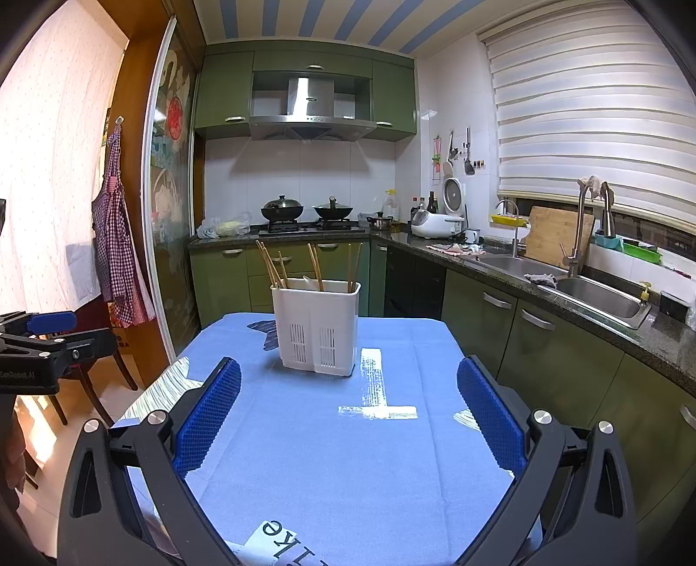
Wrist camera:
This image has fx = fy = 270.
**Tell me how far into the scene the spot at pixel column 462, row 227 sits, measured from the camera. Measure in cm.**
160 cm

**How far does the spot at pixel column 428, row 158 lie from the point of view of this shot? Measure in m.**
1.92 m

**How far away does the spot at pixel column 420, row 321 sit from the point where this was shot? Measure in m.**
0.68 m

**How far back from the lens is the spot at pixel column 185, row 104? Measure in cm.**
124 cm

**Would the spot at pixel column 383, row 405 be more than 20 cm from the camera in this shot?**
Yep

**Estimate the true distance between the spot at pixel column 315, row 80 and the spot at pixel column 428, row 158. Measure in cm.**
111 cm

